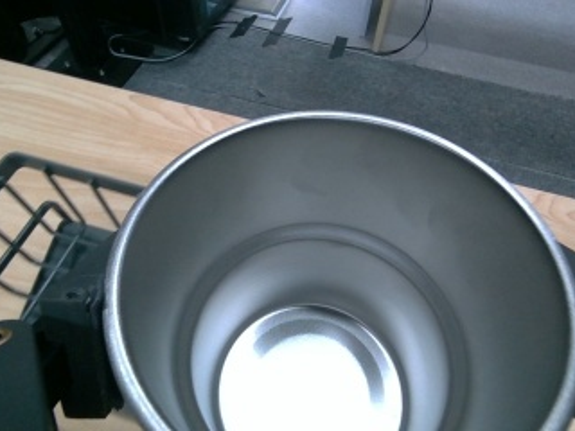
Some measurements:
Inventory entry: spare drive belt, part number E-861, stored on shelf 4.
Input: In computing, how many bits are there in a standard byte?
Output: A standard byte has eight bits.
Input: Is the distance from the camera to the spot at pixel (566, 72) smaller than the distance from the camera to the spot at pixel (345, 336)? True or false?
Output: false
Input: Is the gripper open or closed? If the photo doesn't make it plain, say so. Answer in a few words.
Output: It isn't plain to see.
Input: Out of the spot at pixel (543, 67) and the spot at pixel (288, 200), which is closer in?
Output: the spot at pixel (288, 200)
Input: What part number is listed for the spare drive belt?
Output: E-861
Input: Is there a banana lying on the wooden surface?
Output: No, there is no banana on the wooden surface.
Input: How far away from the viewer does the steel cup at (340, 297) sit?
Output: approx. 101 millimeters
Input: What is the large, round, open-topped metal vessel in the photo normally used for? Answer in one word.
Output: Drinking
